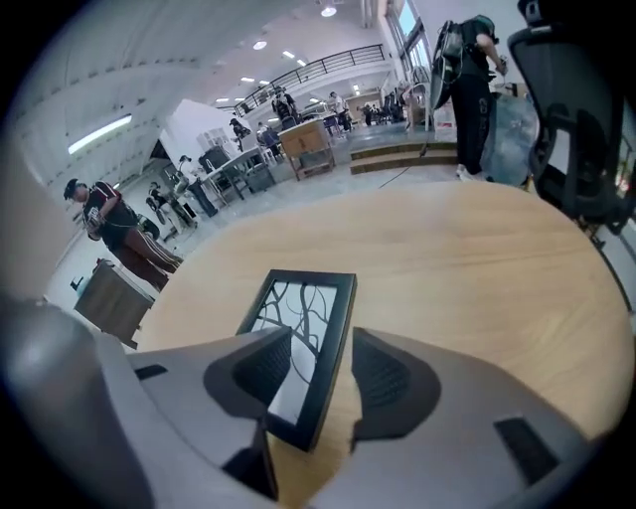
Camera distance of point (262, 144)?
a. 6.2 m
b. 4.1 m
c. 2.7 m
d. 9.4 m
c
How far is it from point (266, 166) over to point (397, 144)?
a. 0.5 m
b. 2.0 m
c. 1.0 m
b
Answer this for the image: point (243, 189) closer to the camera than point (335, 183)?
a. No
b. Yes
a
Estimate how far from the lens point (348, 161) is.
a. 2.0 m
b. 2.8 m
a
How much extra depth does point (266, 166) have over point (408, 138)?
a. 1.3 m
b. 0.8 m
b
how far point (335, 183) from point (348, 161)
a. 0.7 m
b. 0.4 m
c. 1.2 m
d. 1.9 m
a
